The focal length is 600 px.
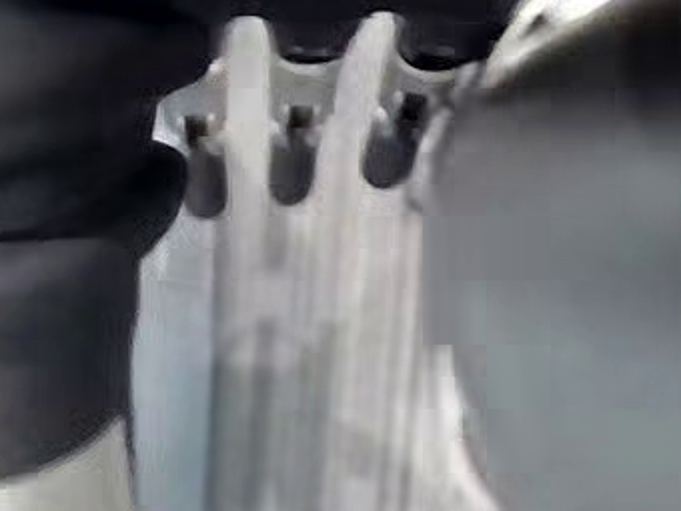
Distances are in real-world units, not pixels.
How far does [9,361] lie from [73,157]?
21 millimetres

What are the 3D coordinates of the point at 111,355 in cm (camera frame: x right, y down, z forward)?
(-2.5, 1.1, 6.4)

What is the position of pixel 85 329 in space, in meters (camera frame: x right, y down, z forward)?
(-0.026, 0.007, 0.058)

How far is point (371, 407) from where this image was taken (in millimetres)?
611

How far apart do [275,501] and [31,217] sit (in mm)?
645

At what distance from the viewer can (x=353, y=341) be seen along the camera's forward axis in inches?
24.40

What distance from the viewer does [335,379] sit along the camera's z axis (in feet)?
2.044

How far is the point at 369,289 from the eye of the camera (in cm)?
61.7

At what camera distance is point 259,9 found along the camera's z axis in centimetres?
8.0

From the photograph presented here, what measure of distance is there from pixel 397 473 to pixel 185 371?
233 millimetres

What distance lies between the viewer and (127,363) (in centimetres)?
6.9

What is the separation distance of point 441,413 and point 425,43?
1.681ft

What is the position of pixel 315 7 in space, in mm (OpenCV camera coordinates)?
(-4, -33, 82)

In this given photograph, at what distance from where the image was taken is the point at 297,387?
2.082 ft

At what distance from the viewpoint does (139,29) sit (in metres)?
0.050

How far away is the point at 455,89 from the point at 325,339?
50.0cm

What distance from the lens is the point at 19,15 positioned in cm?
4.2
